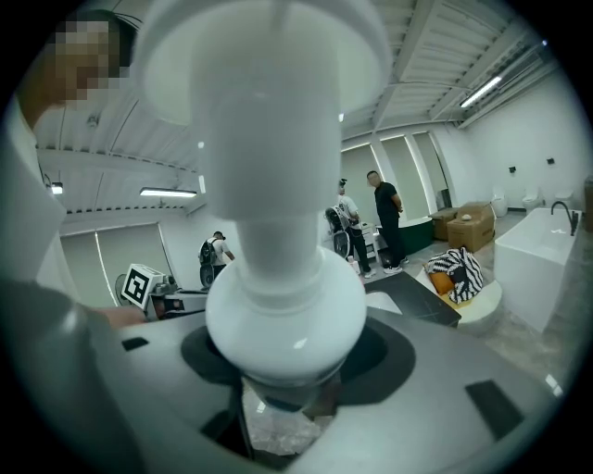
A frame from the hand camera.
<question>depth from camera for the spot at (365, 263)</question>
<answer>2.172 m</answer>
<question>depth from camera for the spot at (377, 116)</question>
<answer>1.990 m</answer>
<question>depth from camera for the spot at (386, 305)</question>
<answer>0.561 m</answer>
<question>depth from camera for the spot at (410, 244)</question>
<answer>2.203 m</answer>
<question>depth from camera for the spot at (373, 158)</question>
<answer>2.760 m</answer>
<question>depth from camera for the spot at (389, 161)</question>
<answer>2.585 m</answer>
